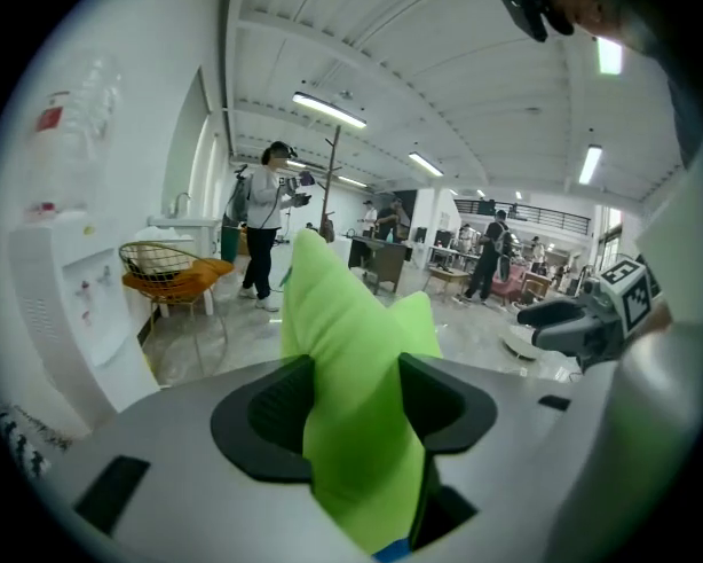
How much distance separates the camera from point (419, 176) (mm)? 4665 mm
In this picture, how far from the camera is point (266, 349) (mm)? 1104 mm
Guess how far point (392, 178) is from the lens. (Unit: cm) 545.4 cm
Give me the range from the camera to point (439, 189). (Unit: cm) 456.9 cm
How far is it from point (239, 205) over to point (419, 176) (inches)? 208.5 in
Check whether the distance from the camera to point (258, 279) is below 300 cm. Yes
